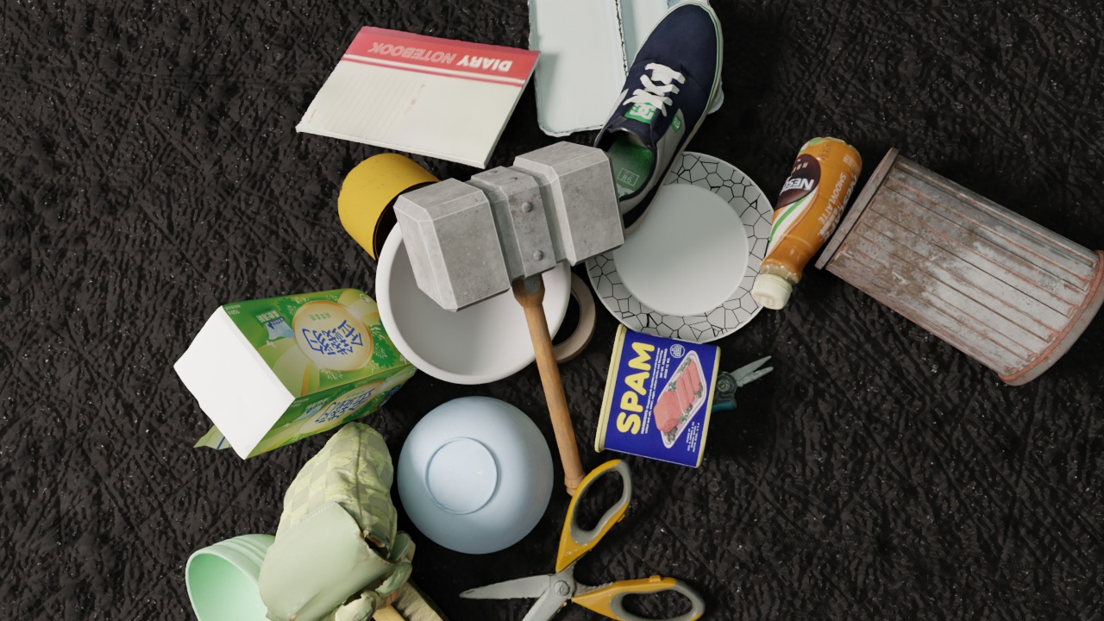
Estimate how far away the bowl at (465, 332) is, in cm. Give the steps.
Edge pixels: (374, 279), (562, 322)
Real size ~ 17.3 cm
Apparent size = sqrt((562 - 374)**2 + (322 - 279)**2) = 193 px
Focal length ~ 790 px
Distance from the camera = focal length * real size / apparent size = 790 * 17.3 / 193 = 70.8 cm
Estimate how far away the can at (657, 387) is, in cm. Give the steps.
Edge pixels: (670, 338), (647, 458)
Real size ~ 11.0 cm
Apparent size = sqrt((670 - 647)**2 + (458 - 338)**2) = 122 px
Distance from the camera = focal length * real size / apparent size = 790 * 11.0 / 122 = 71.2 cm
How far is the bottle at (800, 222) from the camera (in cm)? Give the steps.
Edge pixels: (841, 139), (763, 307)
Real size ~ 17.1 cm
Apparent size = sqrt((841 - 763)**2 + (307 - 139)**2) = 185 px
Distance from the camera = focal length * real size / apparent size = 790 * 17.1 / 185 = 73.0 cm
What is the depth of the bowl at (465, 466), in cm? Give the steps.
Edge pixels: (474, 396), (474, 554)
Real size ~ 14.5 cm
Apparent size = 554 - 396 = 158 px
Distance from the camera = focal length * real size / apparent size = 790 * 14.5 / 158 = 72.5 cm
